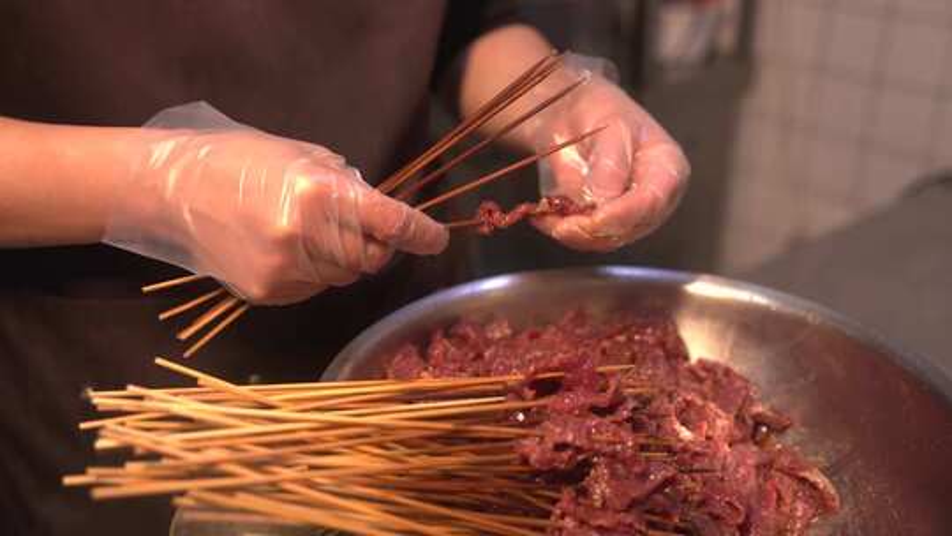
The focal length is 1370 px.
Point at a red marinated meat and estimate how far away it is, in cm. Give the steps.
Pixel: (522, 212)
Endpoints: (475, 219), (589, 207)
Size in pixels = sqrt((589 - 475)^2 + (219 - 207)^2) = 115 px
Physical size: about 6.3 cm
Depth = focal length * physical size / size in pixels = 1370 * 6.3 / 115 = 75.1 cm
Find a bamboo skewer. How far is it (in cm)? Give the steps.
Pixel: (394, 186)
Endpoints: (178, 334), (584, 80)
Size in pixels = sqrt((584 - 178)^2 + (334 - 80)^2) = 479 px
Physical size: about 26.4 cm
Depth = focal length * physical size / size in pixels = 1370 * 26.4 / 479 = 75.5 cm
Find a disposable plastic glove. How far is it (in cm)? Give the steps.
Pixel: (258, 208)
Endpoints: (127, 180), (441, 247)
Size in pixels = sqrt((441 - 127)^2 + (247 - 180)^2) = 321 px
Physical size: about 16.4 cm
Depth = focal length * physical size / size in pixels = 1370 * 16.4 / 321 = 70.0 cm
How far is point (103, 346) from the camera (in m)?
0.81
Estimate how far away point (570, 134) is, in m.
0.85
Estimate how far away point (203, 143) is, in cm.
69.9
